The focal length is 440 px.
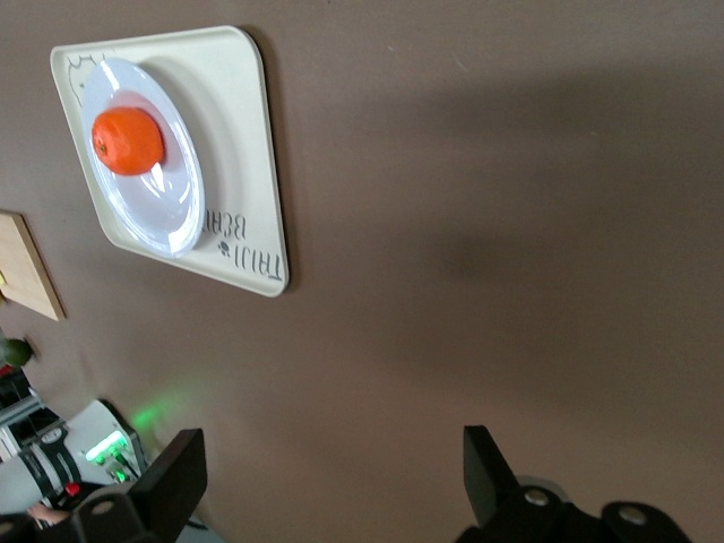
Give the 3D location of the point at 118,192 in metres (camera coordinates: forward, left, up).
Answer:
(0.601, 0.341, 0.111)

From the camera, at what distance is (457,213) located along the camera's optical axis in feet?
1.095

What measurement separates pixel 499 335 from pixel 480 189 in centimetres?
12.0

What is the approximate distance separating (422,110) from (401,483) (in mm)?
406

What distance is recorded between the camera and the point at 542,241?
30.5 cm

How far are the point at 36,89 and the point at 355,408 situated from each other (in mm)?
645

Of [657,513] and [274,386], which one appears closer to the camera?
[657,513]

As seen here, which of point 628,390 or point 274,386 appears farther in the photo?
point 274,386

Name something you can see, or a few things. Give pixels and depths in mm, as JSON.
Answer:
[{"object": "orange", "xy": [128, 139], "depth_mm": 458}, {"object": "plate", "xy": [170, 204], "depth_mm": 544}]

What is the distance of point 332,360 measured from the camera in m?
0.487

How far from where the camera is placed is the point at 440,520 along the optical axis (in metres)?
0.488

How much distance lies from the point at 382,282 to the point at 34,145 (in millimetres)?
672

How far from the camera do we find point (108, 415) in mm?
996

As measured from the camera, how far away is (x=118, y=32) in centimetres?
47.8

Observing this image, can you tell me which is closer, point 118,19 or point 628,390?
point 628,390

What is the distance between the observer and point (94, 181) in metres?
0.624

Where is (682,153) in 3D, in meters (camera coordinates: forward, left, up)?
(0.242, -0.177, 0.067)

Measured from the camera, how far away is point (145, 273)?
0.660 meters
